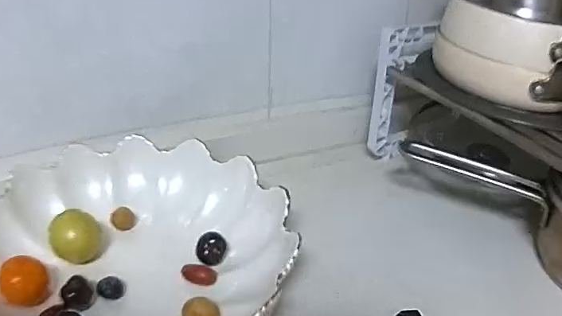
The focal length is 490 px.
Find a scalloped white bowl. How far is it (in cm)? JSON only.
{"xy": [180, 193], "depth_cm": 47.3}
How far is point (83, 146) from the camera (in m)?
0.476
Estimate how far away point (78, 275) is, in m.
0.408
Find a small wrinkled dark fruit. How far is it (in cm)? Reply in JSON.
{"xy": [211, 251], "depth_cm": 41.3}
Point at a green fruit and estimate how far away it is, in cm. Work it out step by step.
Pixel: (73, 232)
Opposite edges: (75, 208), (75, 263)
Apparent size = 263 - 208 = 55 px
Real size ≈ 4.7 cm
Distance from the camera = focal length × real size / apparent size = 490 × 4.7 / 55 = 41.9 cm
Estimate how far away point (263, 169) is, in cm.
57.0
